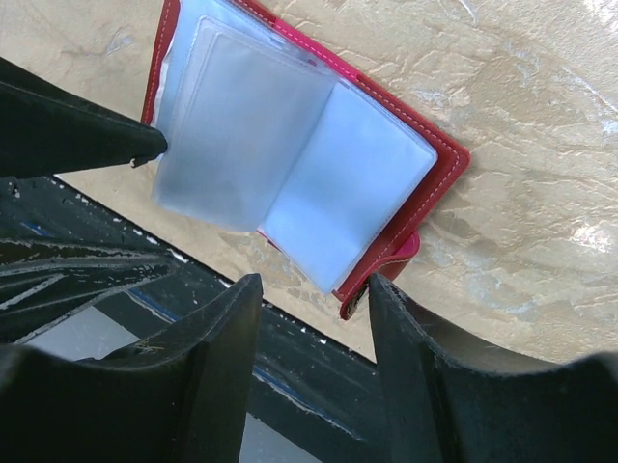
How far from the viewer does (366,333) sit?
8.62 inches

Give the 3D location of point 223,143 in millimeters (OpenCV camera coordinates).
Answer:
(-40, -41, 163)

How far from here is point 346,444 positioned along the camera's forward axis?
0.260 metres

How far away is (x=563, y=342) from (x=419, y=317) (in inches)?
4.49

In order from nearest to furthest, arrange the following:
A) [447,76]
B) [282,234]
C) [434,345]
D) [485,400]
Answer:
1. [485,400]
2. [434,345]
3. [447,76]
4. [282,234]

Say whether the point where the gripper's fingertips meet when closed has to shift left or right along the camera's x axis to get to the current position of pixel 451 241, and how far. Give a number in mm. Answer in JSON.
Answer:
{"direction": "right", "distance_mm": 63}

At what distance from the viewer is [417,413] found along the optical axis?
8.0 centimetres

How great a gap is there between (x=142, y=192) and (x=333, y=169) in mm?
151

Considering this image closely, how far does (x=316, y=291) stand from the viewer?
0.222 meters

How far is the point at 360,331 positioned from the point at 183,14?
0.183 m

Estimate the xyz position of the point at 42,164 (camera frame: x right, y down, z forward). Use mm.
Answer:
(-117, -31, 160)

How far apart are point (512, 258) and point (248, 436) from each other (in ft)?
0.848

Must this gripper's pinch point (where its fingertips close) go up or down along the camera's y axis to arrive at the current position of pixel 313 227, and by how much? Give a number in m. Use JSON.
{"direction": "up", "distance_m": 0.023}

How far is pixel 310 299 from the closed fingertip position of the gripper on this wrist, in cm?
8.0

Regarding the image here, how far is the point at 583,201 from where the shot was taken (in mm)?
142

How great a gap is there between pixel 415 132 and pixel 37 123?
144mm

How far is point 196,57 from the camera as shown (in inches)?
5.59

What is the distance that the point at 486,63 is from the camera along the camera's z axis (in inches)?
5.40

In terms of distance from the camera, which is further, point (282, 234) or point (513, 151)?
point (282, 234)

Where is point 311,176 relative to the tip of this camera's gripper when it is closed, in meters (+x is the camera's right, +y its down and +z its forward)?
(-0.001, -0.046, 0.024)

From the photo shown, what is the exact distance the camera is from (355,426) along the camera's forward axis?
0.250 m

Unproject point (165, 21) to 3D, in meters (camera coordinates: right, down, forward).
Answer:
(-0.073, -0.104, 0.181)

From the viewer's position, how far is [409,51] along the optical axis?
0.146 m

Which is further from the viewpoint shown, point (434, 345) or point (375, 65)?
point (375, 65)

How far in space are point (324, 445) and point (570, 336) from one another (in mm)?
183

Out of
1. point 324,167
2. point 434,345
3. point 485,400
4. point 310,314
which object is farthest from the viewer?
point 310,314

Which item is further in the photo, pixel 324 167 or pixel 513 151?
pixel 324 167
